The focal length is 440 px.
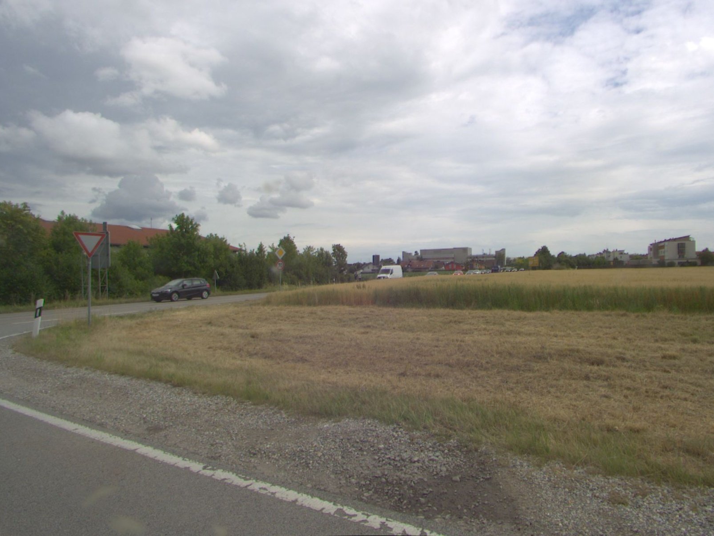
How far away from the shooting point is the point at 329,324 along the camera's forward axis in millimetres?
13846

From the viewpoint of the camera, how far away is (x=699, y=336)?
1001cm

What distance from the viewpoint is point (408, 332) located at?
12.1 meters

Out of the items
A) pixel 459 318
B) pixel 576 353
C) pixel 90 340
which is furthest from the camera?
pixel 459 318

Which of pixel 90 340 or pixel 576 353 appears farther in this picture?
pixel 90 340

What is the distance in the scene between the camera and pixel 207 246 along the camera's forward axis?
156 ft

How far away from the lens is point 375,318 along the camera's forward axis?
15.0 m

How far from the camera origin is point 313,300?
20.7m

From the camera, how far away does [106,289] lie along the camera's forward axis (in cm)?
3849

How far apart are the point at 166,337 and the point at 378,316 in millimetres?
7164

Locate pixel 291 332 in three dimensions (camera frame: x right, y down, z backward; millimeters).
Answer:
(-1701, 1619, -11489)

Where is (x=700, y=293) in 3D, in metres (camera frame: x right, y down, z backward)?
(12.47, 0.89, -15.31)

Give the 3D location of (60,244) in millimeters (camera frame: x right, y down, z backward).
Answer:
(-25622, -1978, -39234)

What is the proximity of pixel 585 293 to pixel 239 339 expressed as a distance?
509 inches

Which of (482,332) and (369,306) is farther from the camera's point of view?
(369,306)

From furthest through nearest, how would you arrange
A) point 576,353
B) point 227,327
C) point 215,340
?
point 227,327
point 215,340
point 576,353

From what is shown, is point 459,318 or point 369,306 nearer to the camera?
point 459,318

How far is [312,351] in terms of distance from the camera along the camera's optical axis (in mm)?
9016

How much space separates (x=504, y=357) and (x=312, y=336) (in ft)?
16.0

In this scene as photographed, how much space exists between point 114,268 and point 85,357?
3441cm

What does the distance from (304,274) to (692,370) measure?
190 feet

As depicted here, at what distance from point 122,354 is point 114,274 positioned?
111 feet

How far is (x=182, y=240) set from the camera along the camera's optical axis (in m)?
46.3
